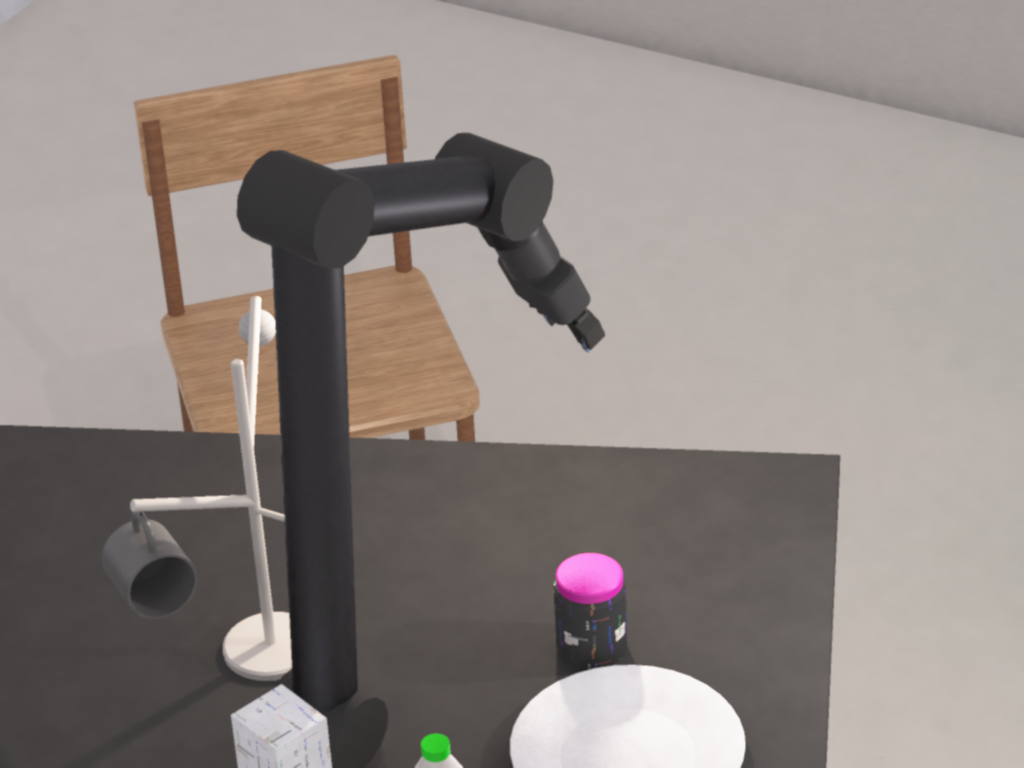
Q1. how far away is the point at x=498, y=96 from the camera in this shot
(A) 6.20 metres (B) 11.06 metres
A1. A

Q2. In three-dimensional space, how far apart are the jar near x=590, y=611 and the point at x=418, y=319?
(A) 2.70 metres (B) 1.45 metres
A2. B

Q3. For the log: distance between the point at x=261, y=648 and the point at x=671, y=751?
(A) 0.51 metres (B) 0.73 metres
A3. A

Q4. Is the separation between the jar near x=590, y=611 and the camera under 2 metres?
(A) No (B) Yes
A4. A

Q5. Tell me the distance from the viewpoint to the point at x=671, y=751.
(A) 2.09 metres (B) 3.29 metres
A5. B

